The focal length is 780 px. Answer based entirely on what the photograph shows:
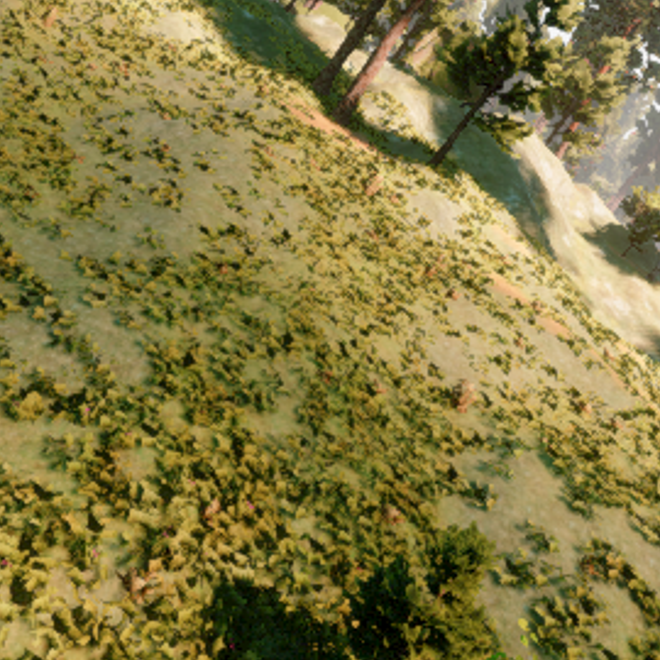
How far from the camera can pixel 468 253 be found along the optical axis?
89.9 feet

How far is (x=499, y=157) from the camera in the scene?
136 feet

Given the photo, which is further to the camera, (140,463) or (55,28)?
(55,28)

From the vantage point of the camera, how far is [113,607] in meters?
11.8

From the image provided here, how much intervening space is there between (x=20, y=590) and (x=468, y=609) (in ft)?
19.1

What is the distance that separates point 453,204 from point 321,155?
6.31 meters

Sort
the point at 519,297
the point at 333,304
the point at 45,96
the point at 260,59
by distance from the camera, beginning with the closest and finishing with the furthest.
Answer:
the point at 333,304 < the point at 45,96 < the point at 519,297 < the point at 260,59

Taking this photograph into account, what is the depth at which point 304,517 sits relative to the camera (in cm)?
1475

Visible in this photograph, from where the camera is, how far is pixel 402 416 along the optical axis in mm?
18445

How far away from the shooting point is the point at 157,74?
26.7m

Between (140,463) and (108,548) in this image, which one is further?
(140,463)

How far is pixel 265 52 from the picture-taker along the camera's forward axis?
3437 cm

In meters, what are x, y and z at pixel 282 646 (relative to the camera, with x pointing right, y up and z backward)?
(-0.75, -4.45, -12.82)

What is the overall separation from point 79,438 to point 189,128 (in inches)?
469

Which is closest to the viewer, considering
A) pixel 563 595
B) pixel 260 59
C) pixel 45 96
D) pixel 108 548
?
pixel 108 548

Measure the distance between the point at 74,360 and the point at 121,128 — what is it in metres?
9.63

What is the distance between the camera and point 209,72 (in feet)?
94.8

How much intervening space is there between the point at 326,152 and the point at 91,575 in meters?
16.9

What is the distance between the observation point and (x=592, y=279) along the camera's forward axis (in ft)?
151

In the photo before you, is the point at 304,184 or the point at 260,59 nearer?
the point at 304,184

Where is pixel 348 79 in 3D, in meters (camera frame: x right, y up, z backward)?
(0.94, 12.65, -37.83)

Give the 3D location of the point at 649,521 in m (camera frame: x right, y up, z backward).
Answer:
(6.88, -3.90, -18.82)

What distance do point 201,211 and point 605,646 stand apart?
12395 millimetres
